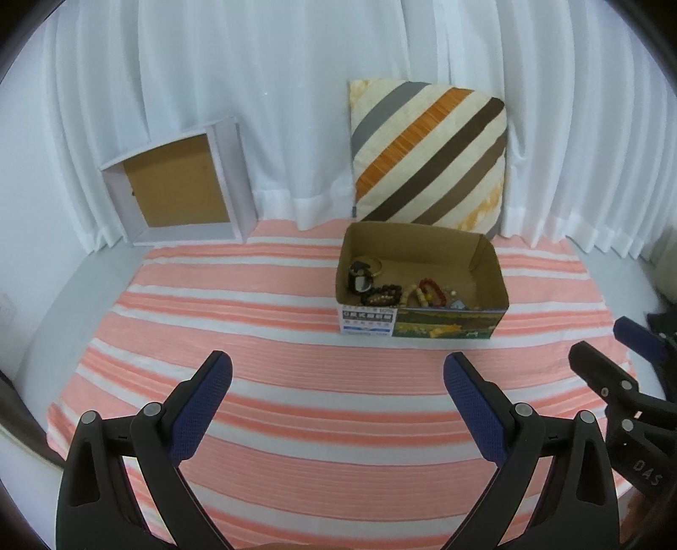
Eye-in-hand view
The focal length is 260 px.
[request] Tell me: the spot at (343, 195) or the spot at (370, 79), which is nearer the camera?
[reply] The spot at (370, 79).
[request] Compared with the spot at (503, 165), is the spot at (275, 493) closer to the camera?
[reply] Yep.
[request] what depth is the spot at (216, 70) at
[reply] 417 mm.
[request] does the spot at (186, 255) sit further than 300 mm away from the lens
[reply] Yep.
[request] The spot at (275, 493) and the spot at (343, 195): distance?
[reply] 625 mm.
